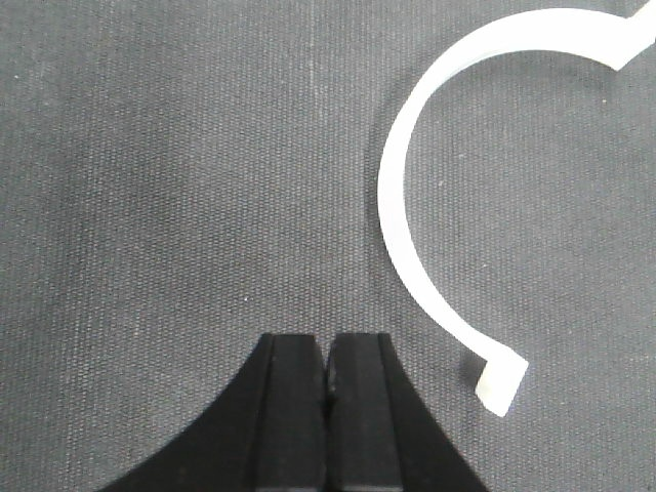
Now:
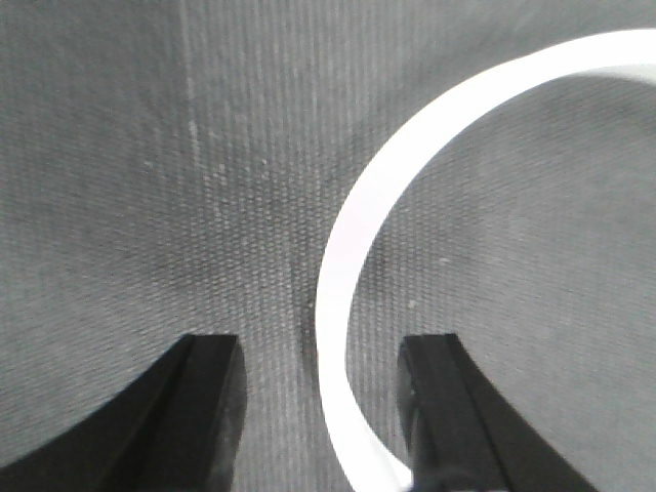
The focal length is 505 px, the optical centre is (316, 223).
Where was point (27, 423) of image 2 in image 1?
[189, 216]
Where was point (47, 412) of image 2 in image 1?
[205, 208]
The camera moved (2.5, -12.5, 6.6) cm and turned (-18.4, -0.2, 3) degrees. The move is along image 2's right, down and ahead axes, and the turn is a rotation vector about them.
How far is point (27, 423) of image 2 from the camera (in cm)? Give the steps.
Match in image 1: (189, 216)
Lens distortion: small
Corrected for the turn = (189, 216) rotated by (18.4, 0.2, -3) degrees = (179, 55)
Parallax in y = 55 - 423 = -368 px
Pixels from centre = 55 - 223 = -168 px
Depth = (focal length × move down - pixels from centre × move ahead) / parallax = (505 × (-12.5) - (-168) × 6.6) / (-368) = (-6312.5 - (-1108.8)) / (-368) = -5203.7 / (-368) = 14.1 cm
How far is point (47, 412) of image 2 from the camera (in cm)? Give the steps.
Match in image 1: (205, 208)
Lens distortion: small
Corrected for the turn = (205, 208) rotated by (18.4, 0.2, -3) degrees = (195, 45)
Parallax in y = 45 - 412 = -367 px
Pixels from centre = 45 - 223 = -178 px
Depth = (focal length × move down - pixels from centre × move ahead) / parallax = (505 × (-12.5) - (-178) × 6.6) / (-367) = (-6312.5 - (-1174.8)) / (-367) = -5137.7 / (-367) = 14.0 cm
